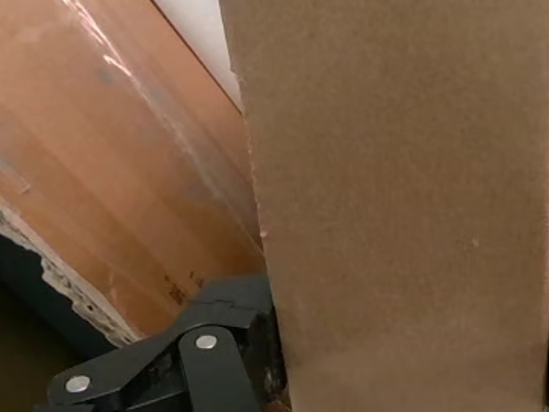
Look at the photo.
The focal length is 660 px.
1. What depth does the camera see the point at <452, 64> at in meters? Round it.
0.11
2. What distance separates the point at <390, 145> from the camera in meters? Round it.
0.12
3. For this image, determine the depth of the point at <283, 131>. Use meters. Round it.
0.12
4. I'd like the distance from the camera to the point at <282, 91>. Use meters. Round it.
0.12
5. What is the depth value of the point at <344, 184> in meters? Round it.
0.12
